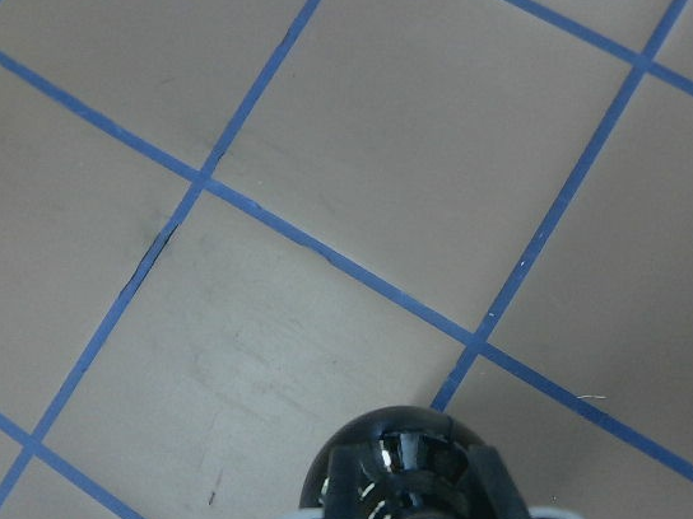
**Question:** What's the depth of the spot at column 257, row 157 in this frame?
**Answer:** 17.9 inches.

**Question:** Is the spot at column 170, row 183 nearer the camera than the spot at column 522, row 461, or is it the reverse?
**Answer:** The spot at column 522, row 461.

**Question:** Give an estimate of the distance between the spot at column 257, row 157 and the spot at column 522, row 461.
**Answer:** 11.5 inches.

**Question:** how far away is the spot at column 683, row 197 from the camera in this shot
**Answer:** 16.0 inches.

